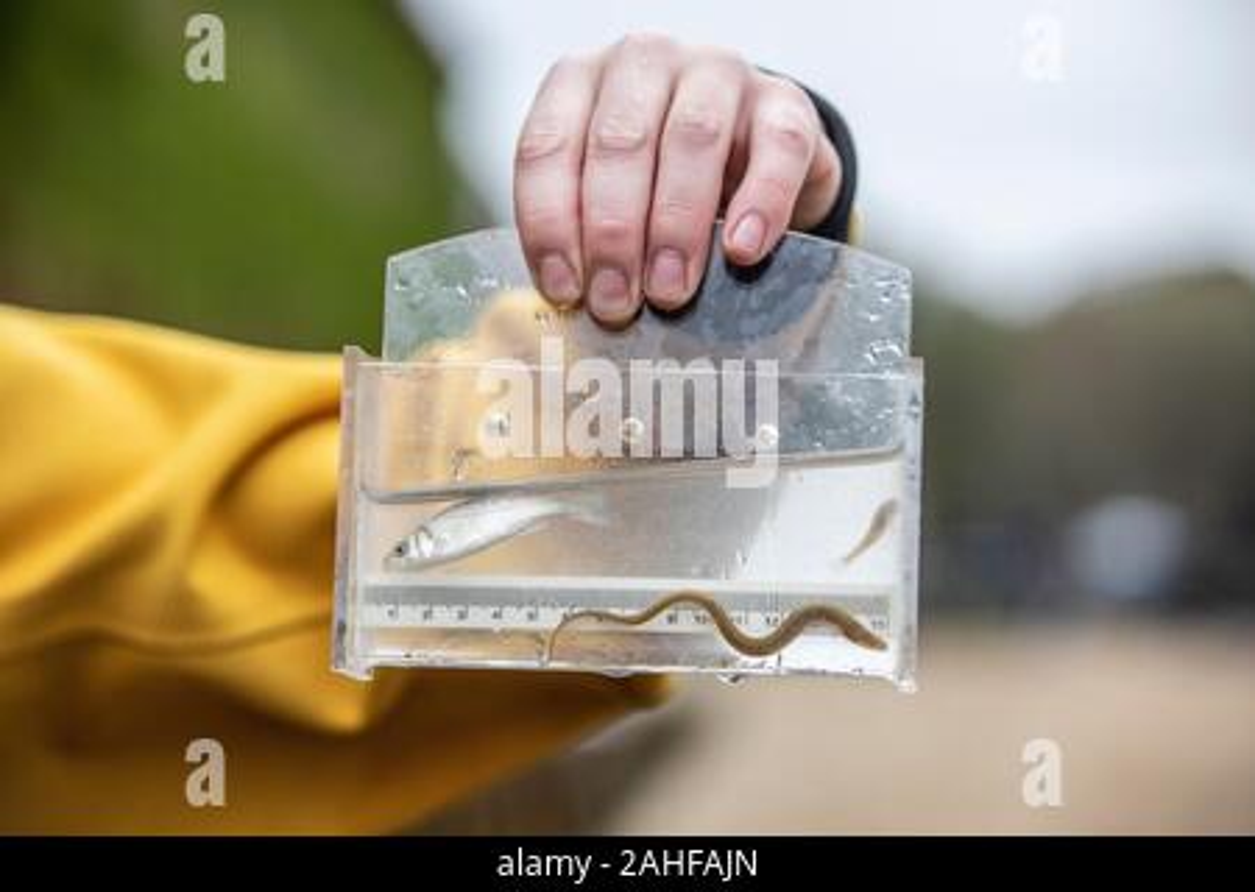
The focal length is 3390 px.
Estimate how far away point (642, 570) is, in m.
0.95
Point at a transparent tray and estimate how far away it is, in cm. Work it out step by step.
Pixel: (634, 472)
Opposite edges: (344, 483), (918, 461)
Span in pixels = sqrt((918 - 344)^2 + (483 - 461)^2) = 574 px
Actual span ≈ 16.2 cm
Depth = focal length * actual span / span in pixels = 3390 * 16.2 / 574 = 95.7 cm
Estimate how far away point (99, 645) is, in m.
1.07
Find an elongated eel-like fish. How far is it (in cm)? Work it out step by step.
Pixel: (732, 628)
Opposite edges: (564, 617), (882, 639)
Span in pixels = sqrt((882 - 564)^2 + (639 - 617)^2) = 319 px
Actual span ≈ 8.9 cm
Depth = focal length * actual span / span in pixels = 3390 * 8.9 / 319 = 94.6 cm
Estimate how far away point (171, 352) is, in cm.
111.1
